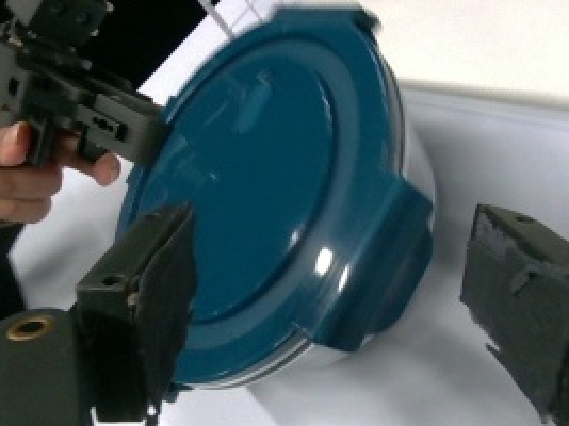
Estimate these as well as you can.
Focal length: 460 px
1. Of the lid @ 261,192 and the point at 493,194, which one is farther from the camera? If something is missing from the image, reply "none".
The point at 493,194.
